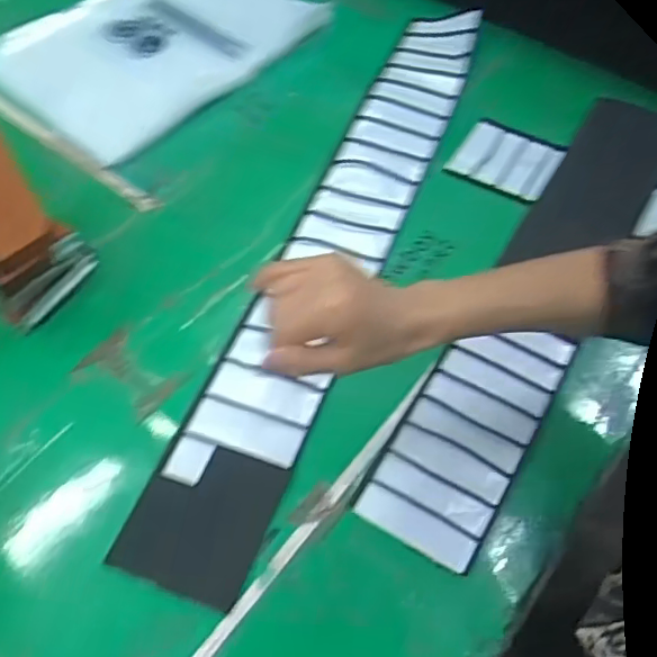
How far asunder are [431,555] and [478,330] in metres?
0.170

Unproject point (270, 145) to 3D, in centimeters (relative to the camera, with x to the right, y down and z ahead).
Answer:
(-6.3, -20.0, 74.3)

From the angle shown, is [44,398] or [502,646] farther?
[44,398]

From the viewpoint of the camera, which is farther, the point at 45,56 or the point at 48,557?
the point at 45,56

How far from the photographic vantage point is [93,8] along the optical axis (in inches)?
34.52

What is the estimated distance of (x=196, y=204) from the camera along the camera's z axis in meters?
0.700

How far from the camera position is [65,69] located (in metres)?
0.854

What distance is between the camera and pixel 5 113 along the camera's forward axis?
794mm

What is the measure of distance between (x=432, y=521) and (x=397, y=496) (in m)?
0.031

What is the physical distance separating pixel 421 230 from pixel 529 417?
21.3cm

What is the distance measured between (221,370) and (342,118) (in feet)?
1.182

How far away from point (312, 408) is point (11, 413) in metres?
0.280

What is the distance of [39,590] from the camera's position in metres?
0.482

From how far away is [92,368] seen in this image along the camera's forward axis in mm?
571

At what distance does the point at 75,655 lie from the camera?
46.3 centimetres

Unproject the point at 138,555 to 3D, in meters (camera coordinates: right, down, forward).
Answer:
(-0.136, 0.162, 0.485)

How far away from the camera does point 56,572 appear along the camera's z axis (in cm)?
48.5

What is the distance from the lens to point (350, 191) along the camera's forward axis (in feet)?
2.275

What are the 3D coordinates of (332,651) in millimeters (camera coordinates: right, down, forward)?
(3, 217, 455)

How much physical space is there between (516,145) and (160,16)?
489mm

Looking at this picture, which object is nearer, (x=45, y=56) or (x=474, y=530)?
(x=474, y=530)

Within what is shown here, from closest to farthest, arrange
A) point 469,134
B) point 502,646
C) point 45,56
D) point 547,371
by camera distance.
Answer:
1. point 502,646
2. point 547,371
3. point 469,134
4. point 45,56

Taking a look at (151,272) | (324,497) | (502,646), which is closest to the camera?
(502,646)
